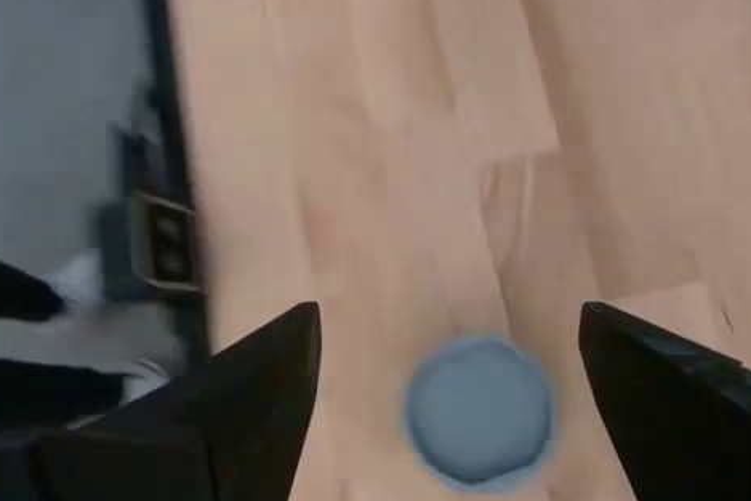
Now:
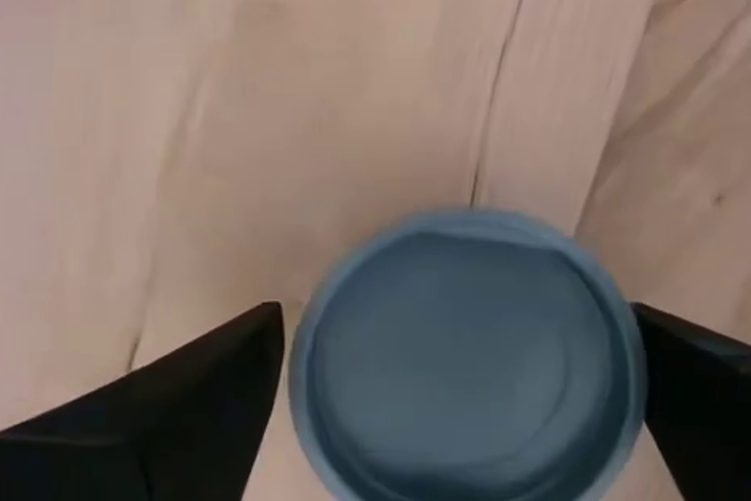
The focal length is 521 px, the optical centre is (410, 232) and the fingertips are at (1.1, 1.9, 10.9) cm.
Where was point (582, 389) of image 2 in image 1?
[534, 410]
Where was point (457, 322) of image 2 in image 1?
[470, 387]
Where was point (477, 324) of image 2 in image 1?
[478, 384]
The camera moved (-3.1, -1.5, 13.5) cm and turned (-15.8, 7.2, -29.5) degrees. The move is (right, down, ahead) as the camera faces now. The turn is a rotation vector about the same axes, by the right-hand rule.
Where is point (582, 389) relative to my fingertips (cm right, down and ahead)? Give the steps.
Match in image 1: (534, 410)
Lens distortion: small
Corrected for the turn = (534, 410) rotated by (15.8, -7.2, 29.5) degrees = (403, 283)
Parallax in x = 403 - 582 = -179 px
Pixels from centre = 403 - 410 = -7 px
Depth = (focal length * move right - pixels from centre * move ahead) / parallax = (521 * (-3.1) - (-7) * 13.5) / (-179) = (-1615.1 - (-94.5)) / (-179) = -1520.6 / (-179) = 8.5 cm
Right of the camera = (x - centre x) * depth / focal length = (582 - 410) * 8.5 / 521 = 2.8 cm
Down from the camera = (y - centre y) * depth / focal length = (389 - 232) * 8.5 / 521 = 2.6 cm
Offset = (right, down, depth) - fingertips = (2.8, 2.6, 8.5) - (1.1, 1.9, 10.9) = (1.7, 0.7, -2.4) cm
Between the fingers? yes
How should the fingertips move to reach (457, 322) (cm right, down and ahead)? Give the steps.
Match in image 1: (470, 387)
Lens distortion: small
Corrected for the turn = (470, 387) rotated by (15.8, -7.2, 29.5) degrees = (361, 238)
Parallax in x = 361 - 457 = -96 px
Pixels from centre = 361 - 410 = -49 px
Depth = (focal length * move right - pixels from centre * move ahead) / parallax = (521 * (-3.1) - (-49) * 13.5) / (-96) = (-1615.1 - (-661.5)) / (-96) = -953.6 / (-96) = 9.9 cm
Right of the camera = (x - centre x) * depth / focal length = (457 - 410) * 9.9 / 521 = 0.9 cm
Down from the camera = (y - centre y) * depth / focal length = (322 - 232) * 9.9 / 521 = 1.7 cm
Offset = (right, down, depth) - fingertips = (0.9, 1.7, 9.9) - (1.1, 1.9, 10.9) = (-0.2, -0.2, -1.0) cm
Between the fingers? yes
